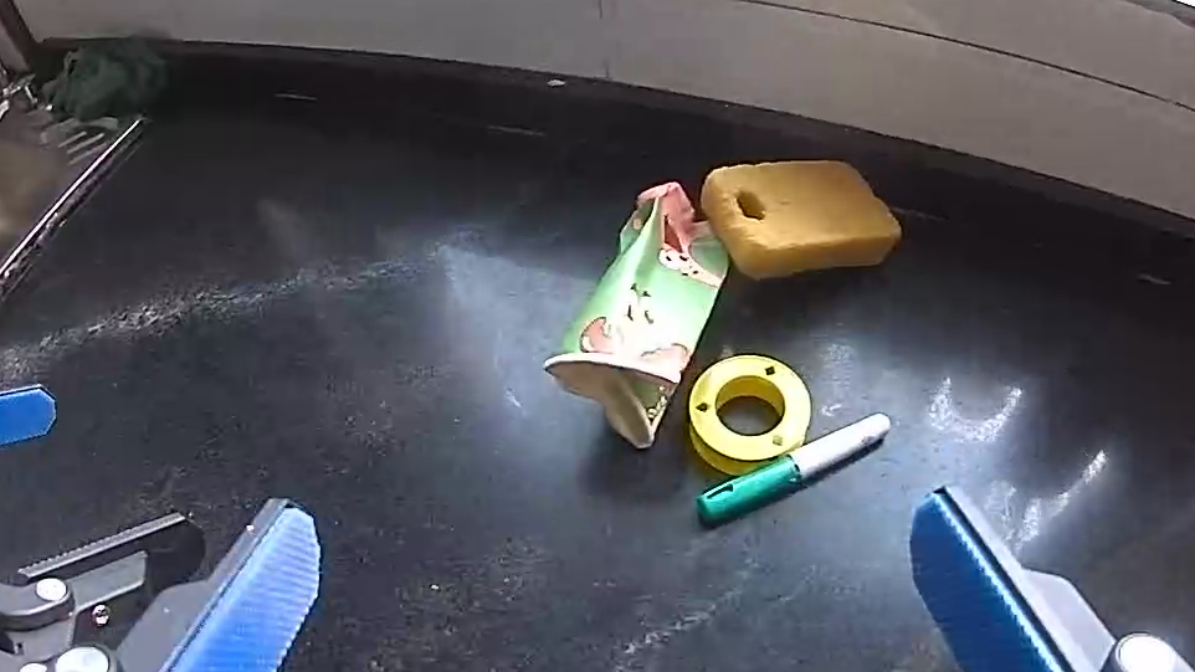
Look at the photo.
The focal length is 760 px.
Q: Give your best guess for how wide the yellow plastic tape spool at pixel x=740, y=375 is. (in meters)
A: 0.060 m
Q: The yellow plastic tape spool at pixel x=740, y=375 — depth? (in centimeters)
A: 36.3 cm
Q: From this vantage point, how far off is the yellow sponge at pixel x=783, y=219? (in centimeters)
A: 38.2 cm
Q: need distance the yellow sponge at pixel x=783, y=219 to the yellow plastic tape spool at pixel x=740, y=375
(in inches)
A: 3.3 in
